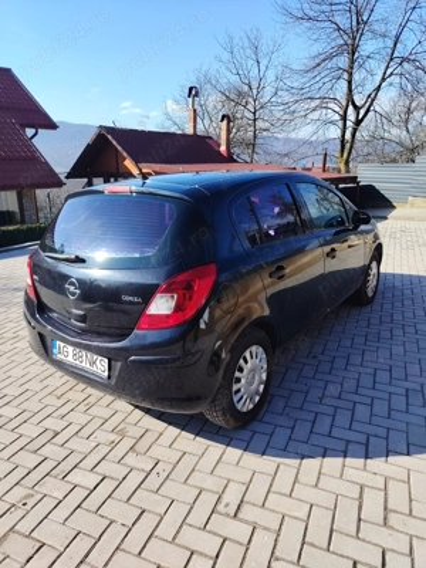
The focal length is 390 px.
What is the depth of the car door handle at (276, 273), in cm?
231.8
